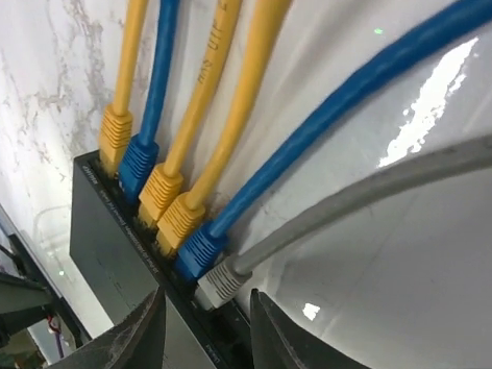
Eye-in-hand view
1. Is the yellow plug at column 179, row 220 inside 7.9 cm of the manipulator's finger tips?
yes
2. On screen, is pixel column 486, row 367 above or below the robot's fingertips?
below
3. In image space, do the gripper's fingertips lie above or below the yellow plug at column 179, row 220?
below
